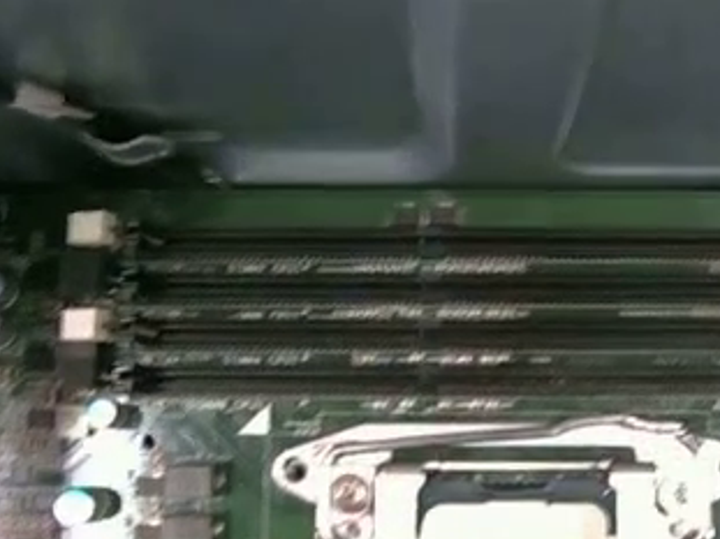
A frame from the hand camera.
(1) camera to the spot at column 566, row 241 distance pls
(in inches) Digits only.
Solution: 8.0
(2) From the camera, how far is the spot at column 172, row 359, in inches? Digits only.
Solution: 8.1
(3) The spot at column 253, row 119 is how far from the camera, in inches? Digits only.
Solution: 7.3
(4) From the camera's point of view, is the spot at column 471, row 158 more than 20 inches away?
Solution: nope
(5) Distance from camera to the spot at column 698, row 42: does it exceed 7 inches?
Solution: nope
